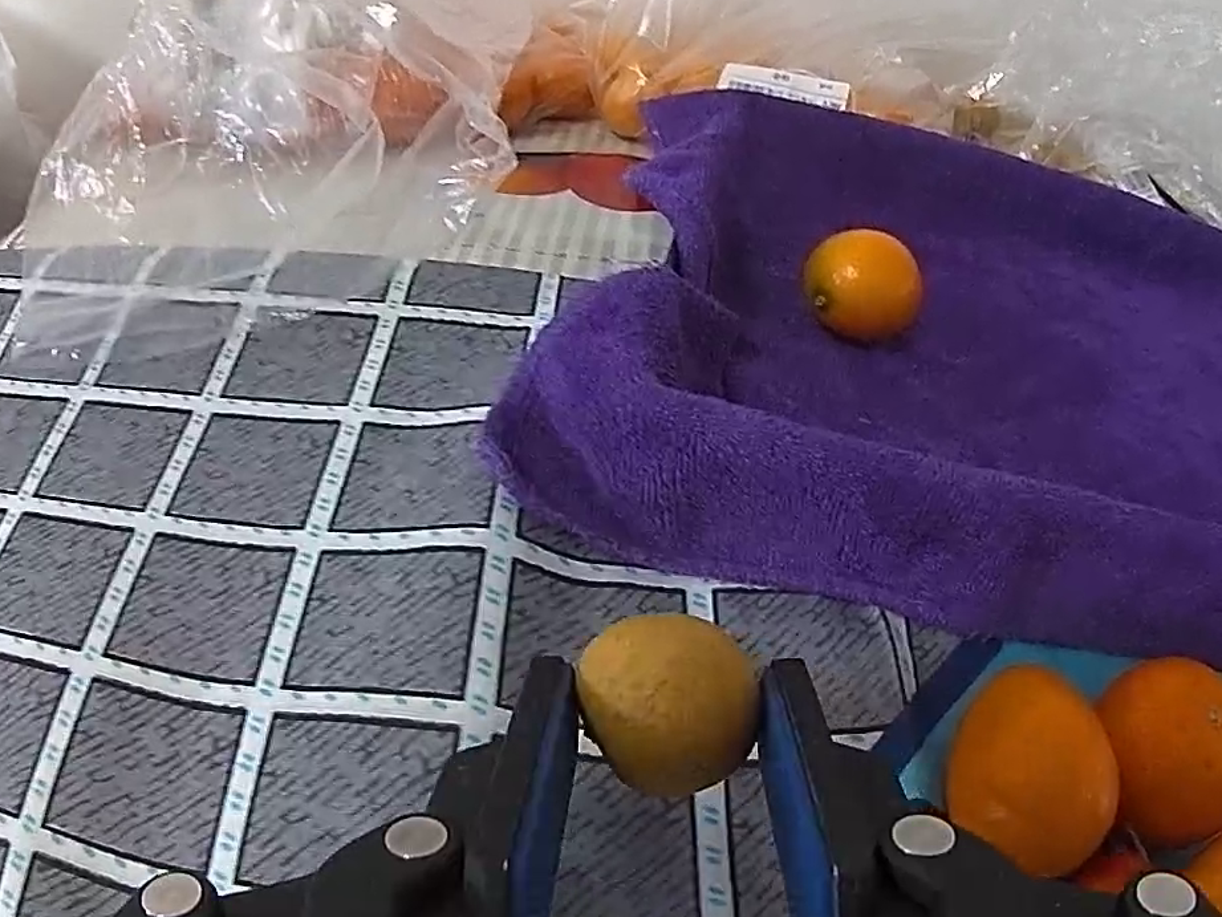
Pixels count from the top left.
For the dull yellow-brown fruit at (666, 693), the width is 2.4 cm.
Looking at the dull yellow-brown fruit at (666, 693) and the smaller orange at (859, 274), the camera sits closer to the dull yellow-brown fruit.
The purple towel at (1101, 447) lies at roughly 21.2 cm from the camera.
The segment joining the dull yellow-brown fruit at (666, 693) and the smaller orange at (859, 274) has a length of 14.6 cm.
